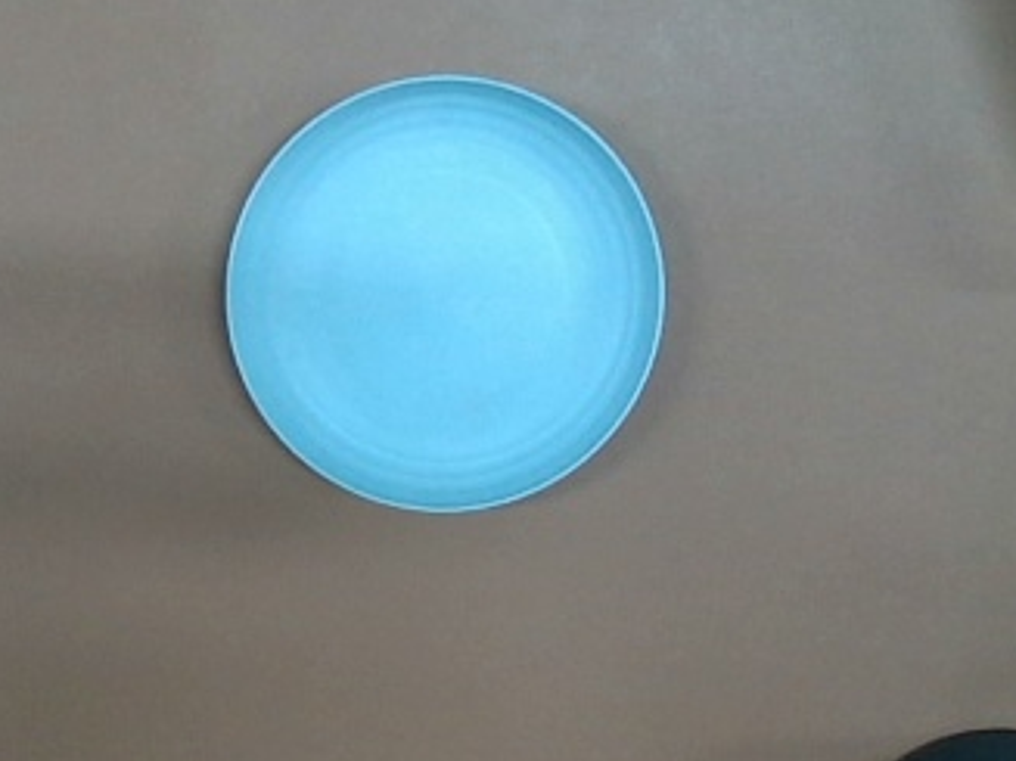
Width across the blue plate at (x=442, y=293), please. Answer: 20.3 centimetres
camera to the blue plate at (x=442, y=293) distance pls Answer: 56.4 centimetres
